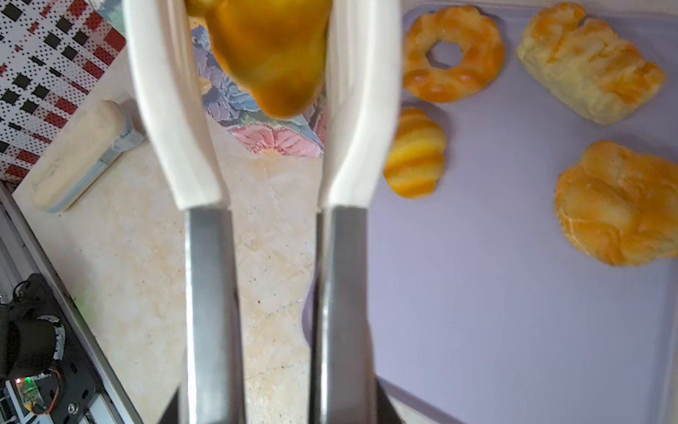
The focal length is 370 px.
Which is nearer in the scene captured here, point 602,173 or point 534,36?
point 602,173

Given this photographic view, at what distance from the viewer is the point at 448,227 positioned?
1.265 feet

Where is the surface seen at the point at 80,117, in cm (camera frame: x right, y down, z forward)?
(-42.8, -14.4, 53.7)

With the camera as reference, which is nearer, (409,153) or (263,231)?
(409,153)

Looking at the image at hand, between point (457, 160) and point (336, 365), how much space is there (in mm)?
359

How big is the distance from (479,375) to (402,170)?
6.80 inches

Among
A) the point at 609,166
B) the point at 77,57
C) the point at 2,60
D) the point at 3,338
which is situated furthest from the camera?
the point at 77,57

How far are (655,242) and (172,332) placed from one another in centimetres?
44.3

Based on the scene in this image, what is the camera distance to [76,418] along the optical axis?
422 mm

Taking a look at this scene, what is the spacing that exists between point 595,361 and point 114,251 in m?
0.513

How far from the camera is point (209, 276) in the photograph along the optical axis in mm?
59

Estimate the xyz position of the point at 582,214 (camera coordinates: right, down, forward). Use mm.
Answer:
(184, -2, 331)

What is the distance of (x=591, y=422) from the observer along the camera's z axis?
0.338m

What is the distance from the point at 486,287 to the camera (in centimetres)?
36.9

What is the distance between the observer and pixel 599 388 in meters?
0.341

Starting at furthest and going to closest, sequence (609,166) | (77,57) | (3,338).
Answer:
(77,57) > (3,338) > (609,166)

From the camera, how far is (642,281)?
0.348m

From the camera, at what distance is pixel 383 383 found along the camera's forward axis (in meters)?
0.371

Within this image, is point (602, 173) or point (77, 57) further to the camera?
point (77, 57)

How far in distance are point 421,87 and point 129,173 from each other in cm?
40.3

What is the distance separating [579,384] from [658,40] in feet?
0.962

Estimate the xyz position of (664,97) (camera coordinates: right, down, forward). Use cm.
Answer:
(27.7, -9.7, 36.9)

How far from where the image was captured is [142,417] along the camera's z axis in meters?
0.416
